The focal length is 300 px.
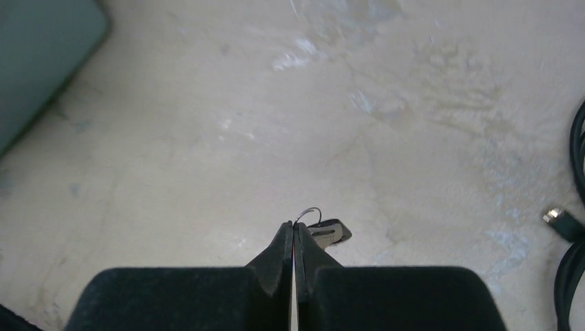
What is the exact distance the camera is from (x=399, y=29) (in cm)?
24.6

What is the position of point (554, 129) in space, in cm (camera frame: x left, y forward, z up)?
(-19.1, 22.0, 3.0)

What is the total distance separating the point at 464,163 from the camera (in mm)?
236

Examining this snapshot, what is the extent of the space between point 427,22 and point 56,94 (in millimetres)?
395

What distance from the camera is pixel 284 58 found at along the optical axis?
0.27 meters

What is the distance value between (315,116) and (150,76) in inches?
7.11

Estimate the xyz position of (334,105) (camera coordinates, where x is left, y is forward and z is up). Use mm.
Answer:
(-32, 260, 56)

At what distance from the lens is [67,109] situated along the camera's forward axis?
336mm

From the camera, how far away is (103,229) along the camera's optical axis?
0.33 metres

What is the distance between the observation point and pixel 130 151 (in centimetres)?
31.5

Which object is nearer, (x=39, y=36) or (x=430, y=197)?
(x=430, y=197)

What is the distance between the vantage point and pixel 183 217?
30.1cm

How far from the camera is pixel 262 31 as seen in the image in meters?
0.28

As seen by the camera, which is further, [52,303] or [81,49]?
[52,303]

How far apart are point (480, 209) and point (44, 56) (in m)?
0.41

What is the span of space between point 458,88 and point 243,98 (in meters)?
0.18

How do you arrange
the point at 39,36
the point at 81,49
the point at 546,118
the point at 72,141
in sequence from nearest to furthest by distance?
the point at 546,118 → the point at 39,36 → the point at 81,49 → the point at 72,141

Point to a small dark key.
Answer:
(330, 233)
